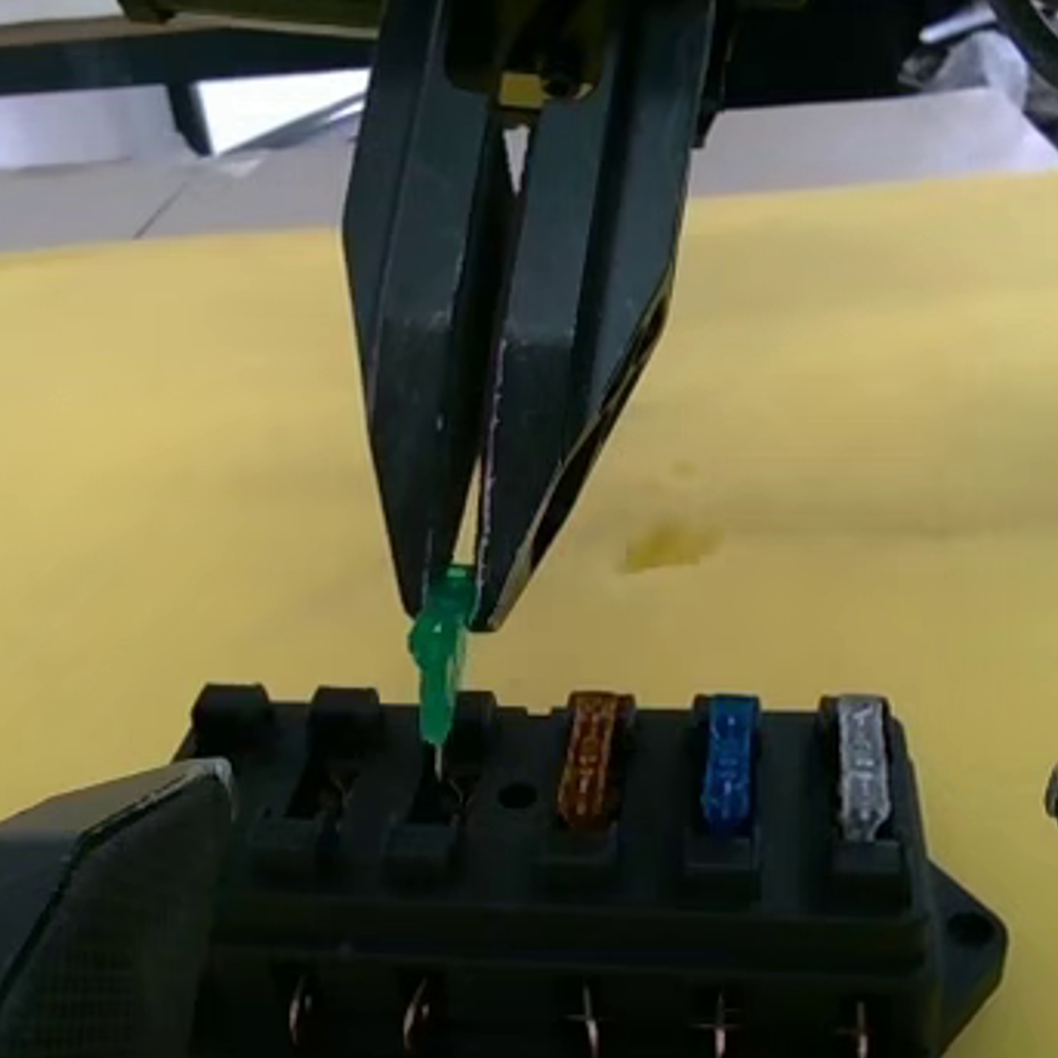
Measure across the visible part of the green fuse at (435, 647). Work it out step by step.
Real size ≈ 1.9 cm
Edges: (421, 735), (450, 565)
Size in the image = sqrt((450 - 421)^2 + (735 - 565)^2) = 172 px
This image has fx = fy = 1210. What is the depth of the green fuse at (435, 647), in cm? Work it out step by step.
Depth = focal length * real size / size in the image = 1210 * 1.9 / 172 = 13.4 cm
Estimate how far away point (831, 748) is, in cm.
14.0
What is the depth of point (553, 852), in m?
0.13
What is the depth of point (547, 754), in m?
0.15
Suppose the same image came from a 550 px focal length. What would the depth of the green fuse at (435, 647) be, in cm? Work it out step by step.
Depth = focal length * real size / size in the image = 550 * 1.9 / 172 = 6.1 cm
